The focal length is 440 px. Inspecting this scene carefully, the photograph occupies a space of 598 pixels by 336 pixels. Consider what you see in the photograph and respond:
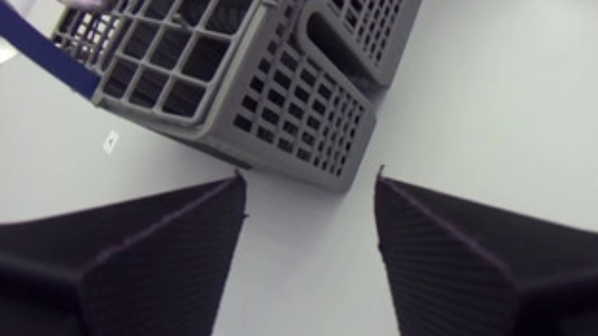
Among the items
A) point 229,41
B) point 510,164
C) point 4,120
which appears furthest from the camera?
point 4,120

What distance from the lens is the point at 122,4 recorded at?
0.572 feet

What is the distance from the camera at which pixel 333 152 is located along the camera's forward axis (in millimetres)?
206

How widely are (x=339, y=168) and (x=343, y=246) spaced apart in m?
0.045

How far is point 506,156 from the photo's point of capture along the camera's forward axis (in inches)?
7.78

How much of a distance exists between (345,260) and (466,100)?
0.105m

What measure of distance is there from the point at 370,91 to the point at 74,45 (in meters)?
0.159

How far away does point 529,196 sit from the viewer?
0.188 m

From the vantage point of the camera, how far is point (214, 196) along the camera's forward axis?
97 millimetres

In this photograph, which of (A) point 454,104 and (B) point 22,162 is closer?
(A) point 454,104

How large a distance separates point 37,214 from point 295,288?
0.972 feet

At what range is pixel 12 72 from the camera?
50.4 centimetres

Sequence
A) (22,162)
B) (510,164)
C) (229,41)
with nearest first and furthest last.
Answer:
1. (229,41)
2. (510,164)
3. (22,162)

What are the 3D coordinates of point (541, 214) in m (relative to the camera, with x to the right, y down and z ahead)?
(0.113, 0.027, 0.184)

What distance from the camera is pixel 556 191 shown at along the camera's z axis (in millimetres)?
182

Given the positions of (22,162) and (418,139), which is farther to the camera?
(22,162)

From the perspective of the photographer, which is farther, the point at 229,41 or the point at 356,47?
the point at 356,47

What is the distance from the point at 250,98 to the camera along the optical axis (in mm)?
149

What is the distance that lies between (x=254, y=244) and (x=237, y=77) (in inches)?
5.60

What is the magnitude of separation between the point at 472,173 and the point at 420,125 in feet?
0.127

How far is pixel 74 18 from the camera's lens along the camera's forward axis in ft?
0.642

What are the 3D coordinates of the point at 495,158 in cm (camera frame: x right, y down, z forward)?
(9.6, -0.2, 20.0)

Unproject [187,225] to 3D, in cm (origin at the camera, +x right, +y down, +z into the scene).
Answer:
(-2.1, 1.2, 8.2)
